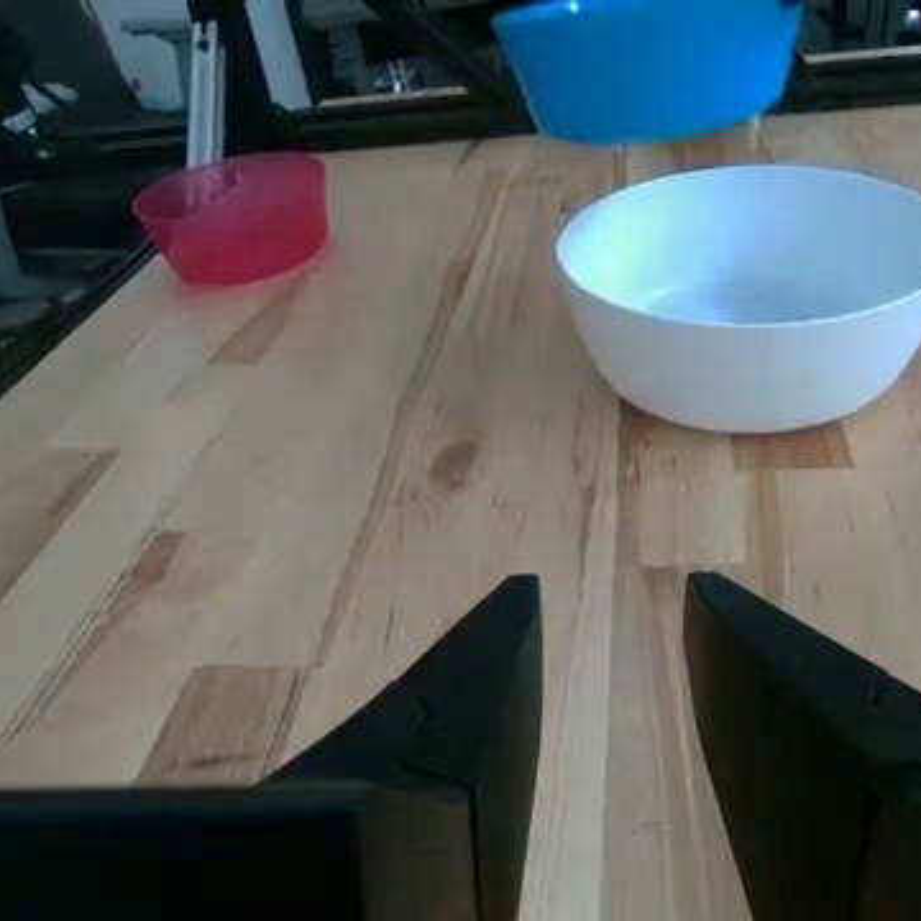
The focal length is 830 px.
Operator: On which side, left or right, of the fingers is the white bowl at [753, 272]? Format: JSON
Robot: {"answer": "right"}
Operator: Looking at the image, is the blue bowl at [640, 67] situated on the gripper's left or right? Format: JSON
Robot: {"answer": "right"}
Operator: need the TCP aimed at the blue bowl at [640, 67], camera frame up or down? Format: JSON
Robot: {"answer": "up"}
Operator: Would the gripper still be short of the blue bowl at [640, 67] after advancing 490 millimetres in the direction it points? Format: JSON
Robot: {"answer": false}
